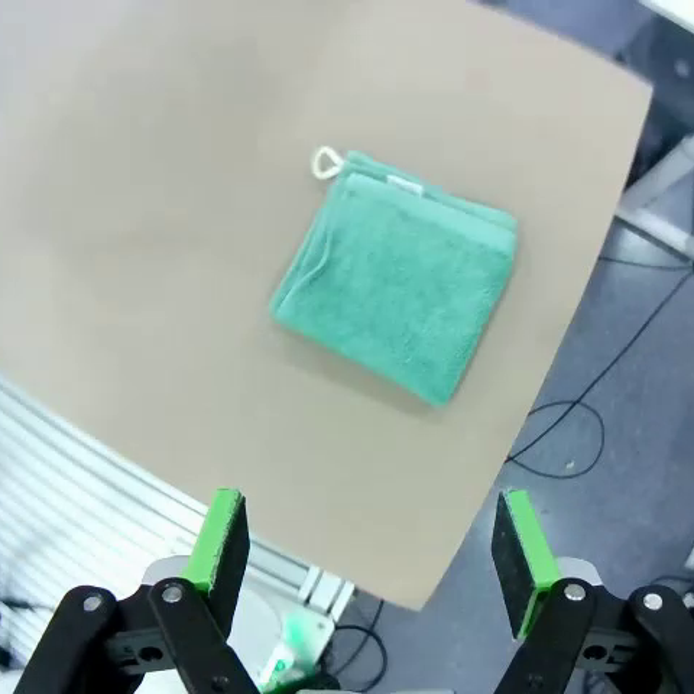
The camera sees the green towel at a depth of 45 cm.
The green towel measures 18 cm across.
